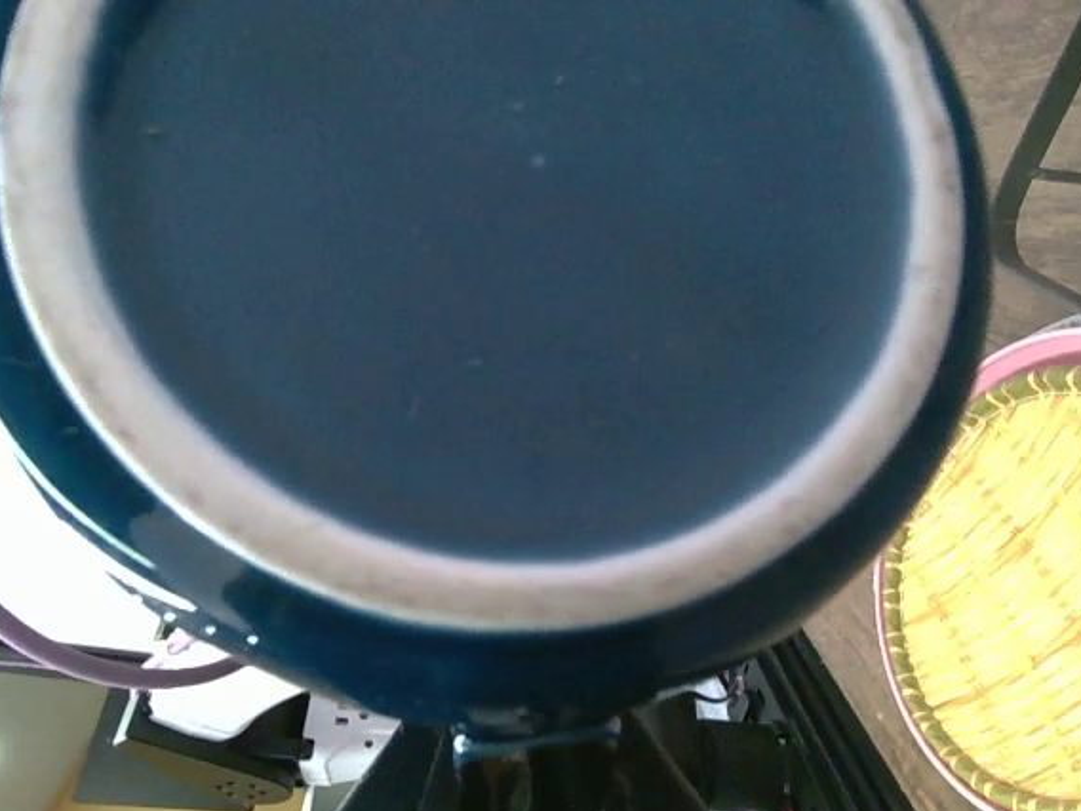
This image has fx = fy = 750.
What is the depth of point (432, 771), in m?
0.068
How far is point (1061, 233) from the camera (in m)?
0.356
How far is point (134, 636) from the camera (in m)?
0.888
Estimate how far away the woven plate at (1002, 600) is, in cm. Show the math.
Physical span ≈ 17.8 cm
Opposite edges: (1002, 383), (1002, 808)
Apparent span = 808 − 383 = 425 px
Depth = focal length × physical span / apparent span = 750 × 17.8 / 425 = 31.4 cm
